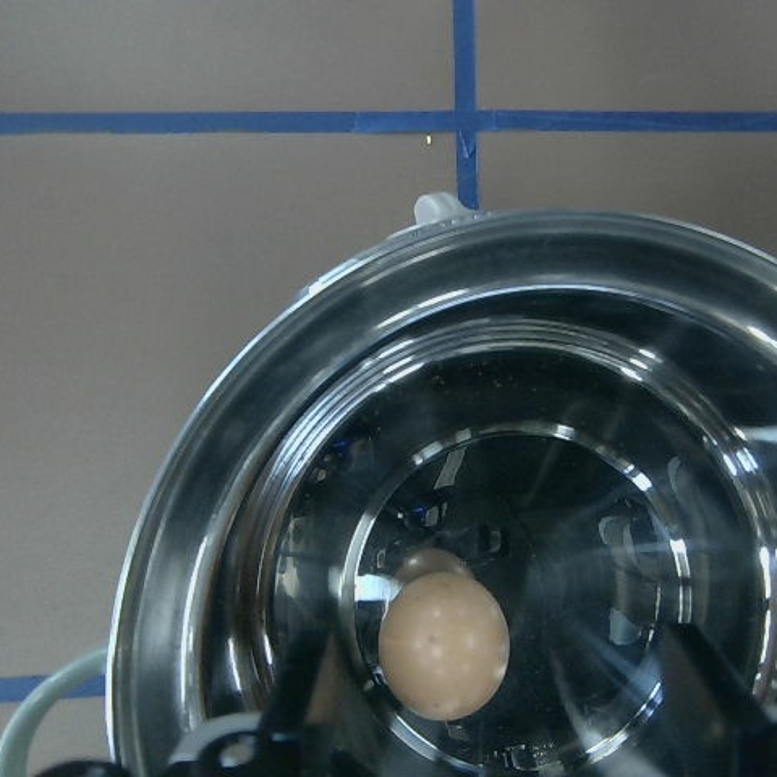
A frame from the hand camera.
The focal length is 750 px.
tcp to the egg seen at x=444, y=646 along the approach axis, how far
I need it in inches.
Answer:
About 3 in.
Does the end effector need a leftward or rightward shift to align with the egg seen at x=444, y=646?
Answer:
For the egg seen at x=444, y=646, it's left.
